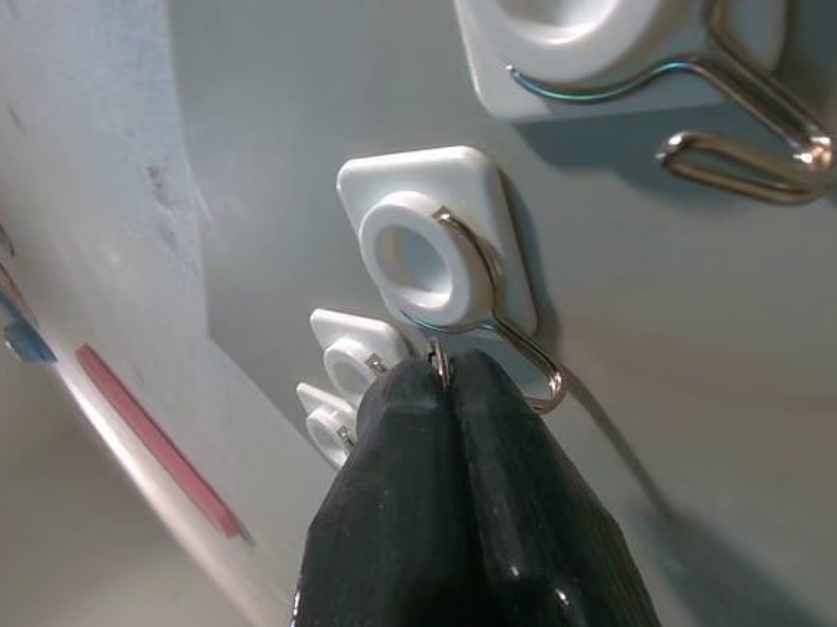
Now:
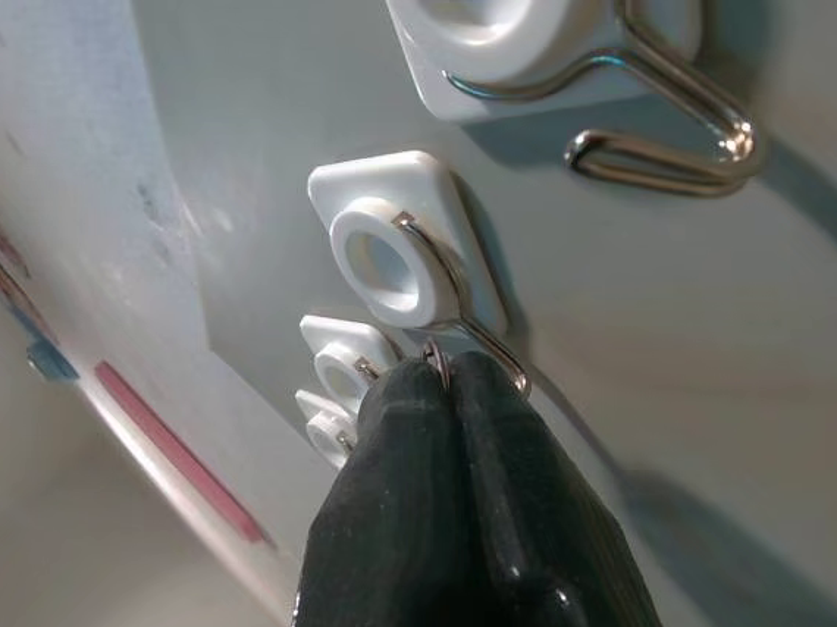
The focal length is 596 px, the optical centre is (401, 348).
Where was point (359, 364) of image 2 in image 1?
[371, 361]
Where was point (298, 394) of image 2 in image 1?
[300, 387]
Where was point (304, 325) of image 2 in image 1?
[314, 319]
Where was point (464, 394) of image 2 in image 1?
on the gripper
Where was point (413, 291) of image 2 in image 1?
[444, 288]
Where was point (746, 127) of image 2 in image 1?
[825, 140]
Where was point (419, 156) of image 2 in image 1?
[466, 151]
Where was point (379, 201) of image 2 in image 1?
[418, 196]
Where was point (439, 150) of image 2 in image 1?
[488, 147]
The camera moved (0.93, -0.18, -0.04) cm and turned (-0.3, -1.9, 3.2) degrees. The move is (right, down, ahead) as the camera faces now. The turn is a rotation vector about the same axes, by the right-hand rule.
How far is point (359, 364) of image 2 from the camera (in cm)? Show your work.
Same point in image 1: (371, 361)
Lens distortion: small
Corrected for the turn = (371, 361) rotated by (0.3, 1.9, -3.2) degrees = (391, 359)
Parallax in x = 391 - 359 = 32 px
Pixels from centre = 391 - 401 = -10 px
Depth = (focal length * move right - pixels from centre * move ahead) / parallax = (596 * 0.93 - (-10) * (-0.04)) / 32 = (554.28 - 0.4) / 32 = 553.88 / 32 = 17.3 cm
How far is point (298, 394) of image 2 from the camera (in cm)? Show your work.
Same point in image 1: (300, 387)
Lens distortion: small
Corrected for the turn = (300, 387) rotated by (0.3, 1.9, -3.2) degrees = (322, 389)
Parallax in x = 322 - 298 = 24 px
Pixels from centre = 322 - 401 = -79 px
Depth = (focal length * move right - pixels from centre * move ahead) / parallax = (596 * 0.93 - (-79) * (-0.04)) / 24 = (554.28 - 3.16) / 24 = 551.12 / 24 = 23.0 cm
